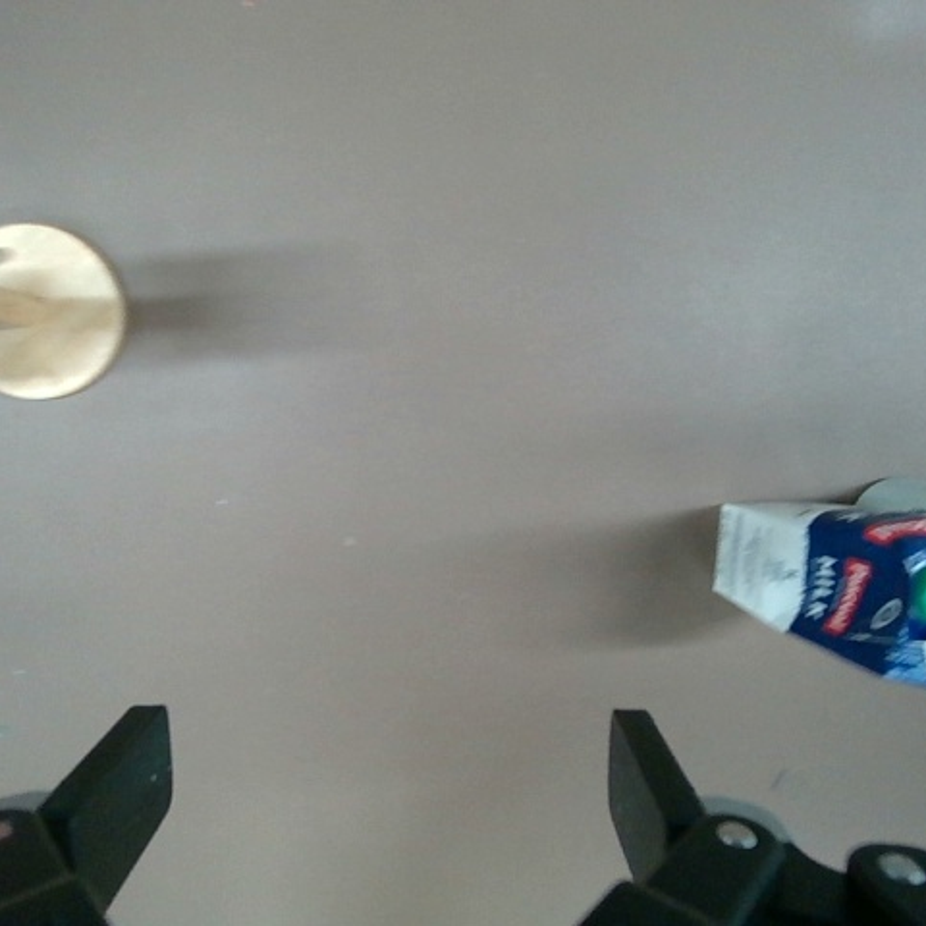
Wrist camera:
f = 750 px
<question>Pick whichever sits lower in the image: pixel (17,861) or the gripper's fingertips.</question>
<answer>Pixel (17,861).</answer>
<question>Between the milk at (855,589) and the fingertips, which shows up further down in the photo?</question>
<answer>The fingertips.</answer>
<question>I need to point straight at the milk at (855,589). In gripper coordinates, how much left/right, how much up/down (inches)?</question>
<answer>Right 9.8 inches / down 1.1 inches.</answer>
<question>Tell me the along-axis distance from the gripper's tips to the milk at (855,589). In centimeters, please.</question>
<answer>About 25.9 centimeters.</answer>
